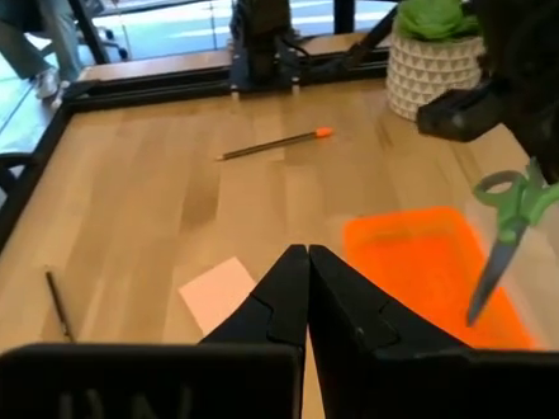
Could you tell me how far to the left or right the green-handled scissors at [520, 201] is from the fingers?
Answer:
Roughly 0.171 m right.
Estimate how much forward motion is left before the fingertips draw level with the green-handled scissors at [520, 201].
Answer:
0.181 m in the pointing direction.
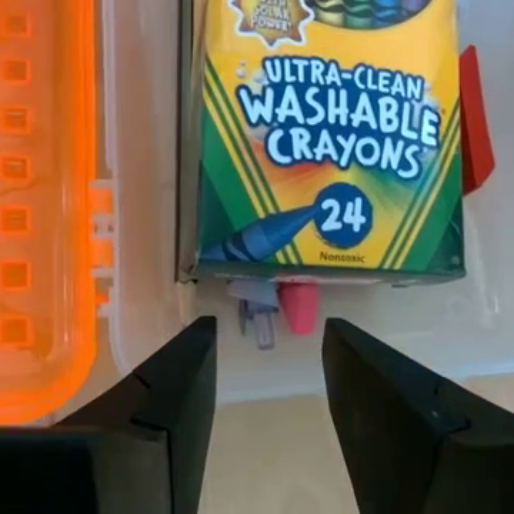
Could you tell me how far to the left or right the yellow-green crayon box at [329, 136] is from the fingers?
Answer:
Roughly 0.015 m right.
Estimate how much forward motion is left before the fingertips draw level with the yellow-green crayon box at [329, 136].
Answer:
0.022 m in the pointing direction.
